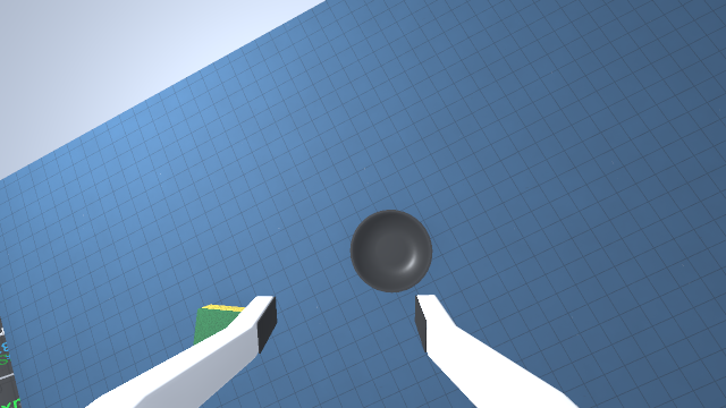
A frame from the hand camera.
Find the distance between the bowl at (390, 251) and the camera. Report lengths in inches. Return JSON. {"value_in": 18.3}
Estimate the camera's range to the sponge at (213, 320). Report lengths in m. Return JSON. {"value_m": 0.458}
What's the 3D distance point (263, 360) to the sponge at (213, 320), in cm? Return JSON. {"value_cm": 10.6}
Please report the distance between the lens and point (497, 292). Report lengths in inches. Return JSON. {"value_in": 17.4}
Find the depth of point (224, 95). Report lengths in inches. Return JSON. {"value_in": 21.5}
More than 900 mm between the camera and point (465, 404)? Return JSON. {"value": false}
